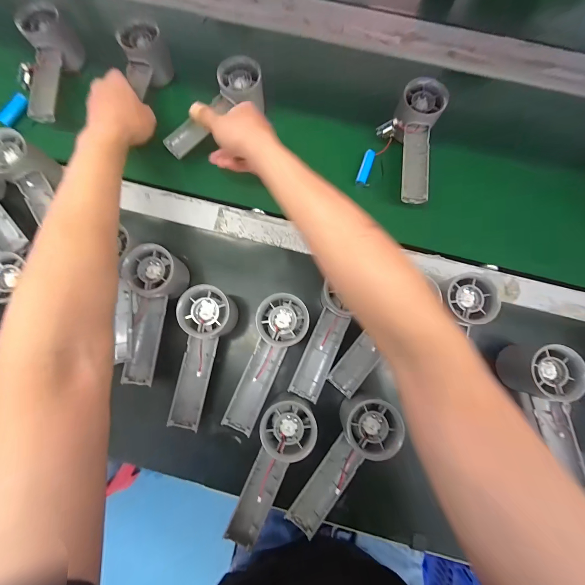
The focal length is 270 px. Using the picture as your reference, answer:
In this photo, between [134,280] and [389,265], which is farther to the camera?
[134,280]

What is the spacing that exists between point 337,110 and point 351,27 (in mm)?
116

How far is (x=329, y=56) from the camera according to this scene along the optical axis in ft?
1.376

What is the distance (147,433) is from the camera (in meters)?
0.305

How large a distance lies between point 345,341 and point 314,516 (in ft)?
0.615

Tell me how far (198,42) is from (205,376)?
50.5 cm

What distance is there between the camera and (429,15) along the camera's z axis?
19.14 inches

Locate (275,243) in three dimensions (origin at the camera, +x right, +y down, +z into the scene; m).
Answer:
(-0.023, -0.066, 0.361)

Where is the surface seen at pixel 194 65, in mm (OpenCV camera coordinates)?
(-156, -360, 421)

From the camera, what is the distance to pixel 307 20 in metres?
0.421

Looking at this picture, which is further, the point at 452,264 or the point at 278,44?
the point at 278,44

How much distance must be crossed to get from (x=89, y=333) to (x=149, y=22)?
1.396 ft

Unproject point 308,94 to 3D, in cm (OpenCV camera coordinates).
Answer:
(2.7, -33.0, 44.3)

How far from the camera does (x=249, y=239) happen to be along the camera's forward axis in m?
0.362

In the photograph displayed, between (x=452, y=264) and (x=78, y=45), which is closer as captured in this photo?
(x=452, y=264)

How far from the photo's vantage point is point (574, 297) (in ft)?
1.120

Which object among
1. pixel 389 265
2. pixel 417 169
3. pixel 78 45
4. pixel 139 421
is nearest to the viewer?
pixel 389 265

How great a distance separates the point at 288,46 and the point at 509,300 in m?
0.500

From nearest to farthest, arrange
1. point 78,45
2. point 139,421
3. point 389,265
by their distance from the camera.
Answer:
point 389,265, point 139,421, point 78,45

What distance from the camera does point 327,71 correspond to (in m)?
0.427

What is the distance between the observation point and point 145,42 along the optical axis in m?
0.364

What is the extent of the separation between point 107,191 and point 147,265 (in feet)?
0.284

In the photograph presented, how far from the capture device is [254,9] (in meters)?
0.427
